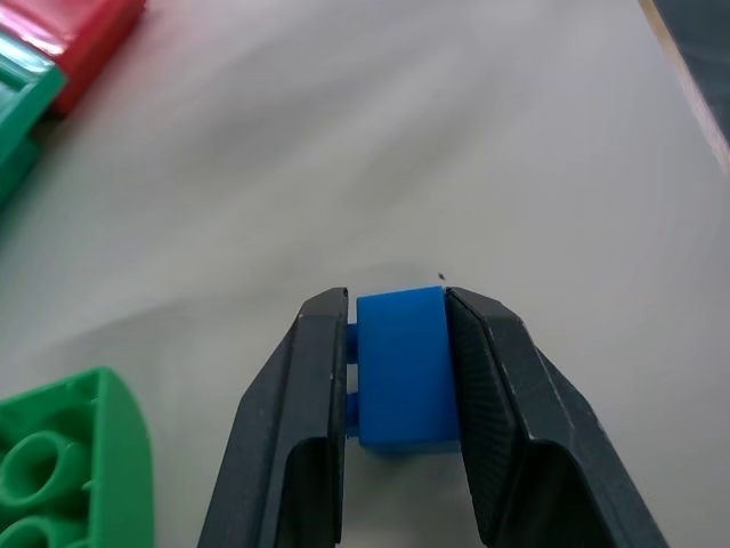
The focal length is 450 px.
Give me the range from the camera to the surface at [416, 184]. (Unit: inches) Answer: 6
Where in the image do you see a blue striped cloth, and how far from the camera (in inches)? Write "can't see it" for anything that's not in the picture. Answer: can't see it
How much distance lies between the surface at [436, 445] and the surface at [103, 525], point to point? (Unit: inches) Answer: 3
